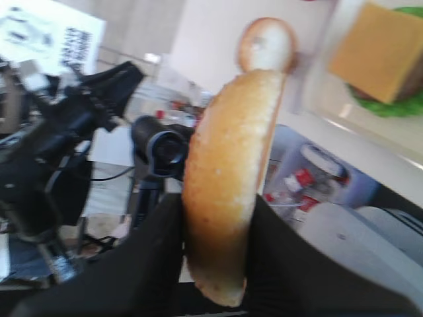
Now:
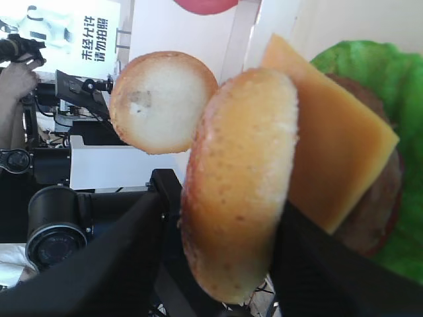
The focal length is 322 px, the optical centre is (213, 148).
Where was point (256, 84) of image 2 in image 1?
moved
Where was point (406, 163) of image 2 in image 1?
out of view
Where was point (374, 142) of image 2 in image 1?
out of view
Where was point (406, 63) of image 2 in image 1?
out of view
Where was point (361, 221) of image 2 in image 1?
out of view
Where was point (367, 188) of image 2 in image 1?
out of view
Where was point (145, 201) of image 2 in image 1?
on the gripper
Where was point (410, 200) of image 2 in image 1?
out of view
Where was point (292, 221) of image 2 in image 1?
on the gripper
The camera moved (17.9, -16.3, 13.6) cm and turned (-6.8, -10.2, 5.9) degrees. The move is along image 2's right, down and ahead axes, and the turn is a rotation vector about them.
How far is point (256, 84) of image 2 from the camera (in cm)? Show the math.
In image 1: it moved, so can't triangulate
Depth by eye ≈ 10.0 cm
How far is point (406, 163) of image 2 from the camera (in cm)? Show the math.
In image 1: out of view, so can't triangulate
Depth by eye ≈ 12.3 cm
